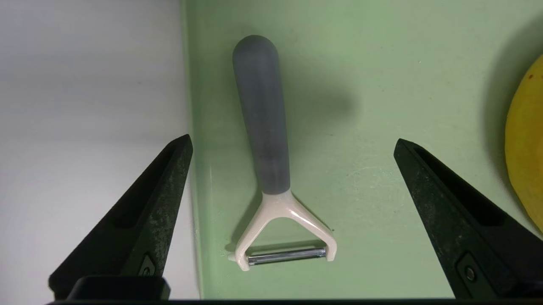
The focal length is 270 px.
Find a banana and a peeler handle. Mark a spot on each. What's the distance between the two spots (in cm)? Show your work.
Banana: at (524, 115), depth ≈ 14.1 cm
Peeler handle: at (255, 57), depth ≈ 13.5 cm
Offset across the image ≈ 14.2 cm
Depth offset = 14.1 - 13.5 = 0.6 cm
Distance = √(offset across the image² + depth offset²) = √(14.2² + 0.6²) = 14.2 cm
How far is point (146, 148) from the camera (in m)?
0.172
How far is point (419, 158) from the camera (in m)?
0.106
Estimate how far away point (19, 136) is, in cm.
17.1
